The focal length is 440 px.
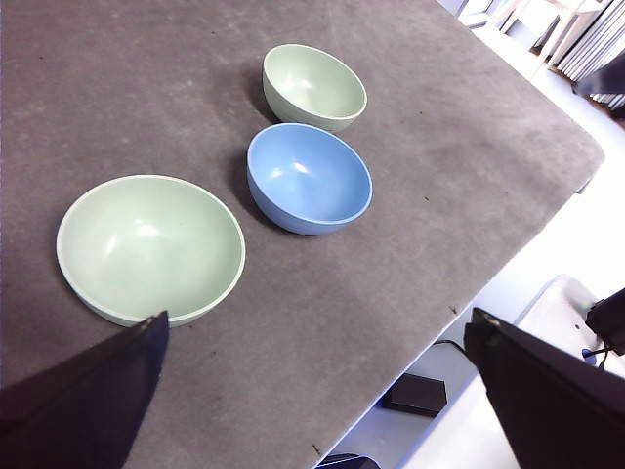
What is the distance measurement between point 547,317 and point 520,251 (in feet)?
0.299

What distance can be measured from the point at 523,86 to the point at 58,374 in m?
1.036

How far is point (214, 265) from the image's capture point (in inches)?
15.36

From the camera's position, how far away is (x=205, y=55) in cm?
60.5

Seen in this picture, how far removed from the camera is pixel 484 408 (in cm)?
8.3

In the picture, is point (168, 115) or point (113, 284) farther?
point (168, 115)

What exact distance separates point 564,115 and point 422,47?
334 mm

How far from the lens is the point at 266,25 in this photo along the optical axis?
706 millimetres

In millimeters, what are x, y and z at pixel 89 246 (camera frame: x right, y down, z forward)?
(-184, 9, 356)

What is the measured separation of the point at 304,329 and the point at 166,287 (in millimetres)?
130

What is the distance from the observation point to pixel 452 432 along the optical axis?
0.321ft

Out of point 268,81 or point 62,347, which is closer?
point 62,347

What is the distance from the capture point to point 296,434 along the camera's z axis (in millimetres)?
361

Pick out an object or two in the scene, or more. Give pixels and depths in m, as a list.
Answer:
- blue bowl (310, 177): 0.524 m
- green bowl (150, 247): 0.397 m

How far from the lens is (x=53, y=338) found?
338mm

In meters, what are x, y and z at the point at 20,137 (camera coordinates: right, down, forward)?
(-0.286, -0.094, 0.425)

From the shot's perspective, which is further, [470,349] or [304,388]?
[304,388]

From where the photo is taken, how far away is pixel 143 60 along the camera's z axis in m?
0.552
